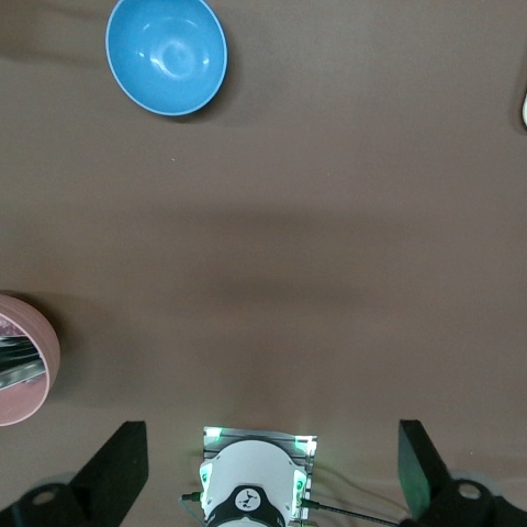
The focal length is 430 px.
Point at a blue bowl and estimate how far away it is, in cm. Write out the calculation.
Pixel: (167, 44)
Opposite edges: (108, 57), (226, 57)
Size in the image = 226 - 108 = 118 px
Real size ≈ 13.2 cm
Depth = focal length × real size / size in the image = 430 × 13.2 / 118 = 48.1 cm
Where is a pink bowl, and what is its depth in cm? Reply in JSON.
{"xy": [10, 405], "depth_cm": 61.1}
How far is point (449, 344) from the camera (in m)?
0.658
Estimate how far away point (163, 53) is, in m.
0.504
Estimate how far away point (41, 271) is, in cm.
61.2
